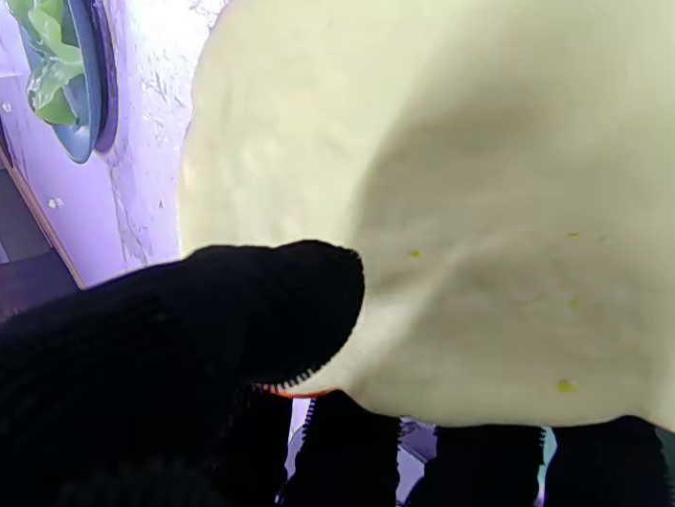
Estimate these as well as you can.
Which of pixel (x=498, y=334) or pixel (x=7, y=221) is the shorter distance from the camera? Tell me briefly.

pixel (x=498, y=334)

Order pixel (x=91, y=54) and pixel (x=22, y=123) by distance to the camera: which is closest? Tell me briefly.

The closer one is pixel (x=91, y=54).

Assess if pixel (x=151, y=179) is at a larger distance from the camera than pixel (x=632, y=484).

yep

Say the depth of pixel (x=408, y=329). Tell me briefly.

Depth: 11.1 cm.

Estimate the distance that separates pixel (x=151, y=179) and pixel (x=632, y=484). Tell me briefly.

It comes to 36.0 cm.

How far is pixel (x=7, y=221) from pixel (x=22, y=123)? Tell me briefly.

~14.8 cm

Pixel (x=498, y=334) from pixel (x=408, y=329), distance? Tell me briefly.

Around 1.8 cm, point to point.

